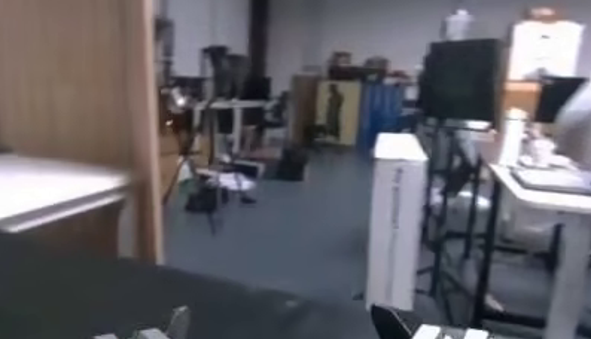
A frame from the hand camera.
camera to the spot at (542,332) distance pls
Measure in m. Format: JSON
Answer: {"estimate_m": 2.176}
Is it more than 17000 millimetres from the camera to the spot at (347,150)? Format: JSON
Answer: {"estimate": false}
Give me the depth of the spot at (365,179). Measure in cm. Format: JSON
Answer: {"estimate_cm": 556.7}
